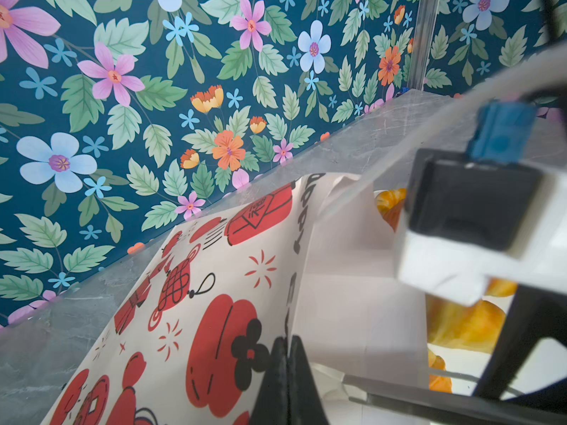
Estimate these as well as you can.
How far does the camera sit from point <12, 265>? Tell me briefly.
About 396 mm.
How far does the camera sit from point <383, 55>? Tell me briefly.
About 613 mm.
How far does the camera sit from point <472, 264>? Tell me briefly.
About 74 mm.
How far does the camera sit from point <47, 242>? Tell me briefly.
About 407 mm.
How far does the camera sit from point <324, 139>? Tell me briefly.
About 621 mm.
